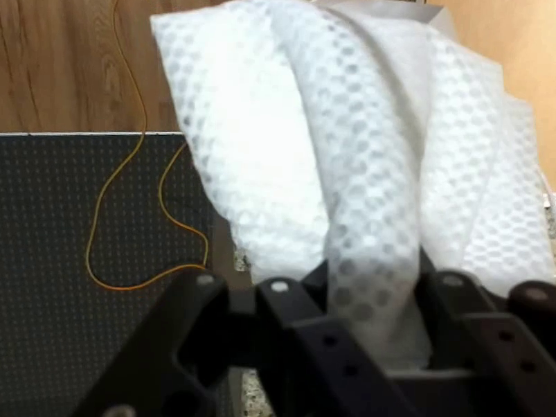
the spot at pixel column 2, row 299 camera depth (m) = 1.54
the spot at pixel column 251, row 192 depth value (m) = 0.16
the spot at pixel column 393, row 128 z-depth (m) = 0.14
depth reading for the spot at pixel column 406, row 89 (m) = 0.15
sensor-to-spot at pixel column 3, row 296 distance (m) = 1.54
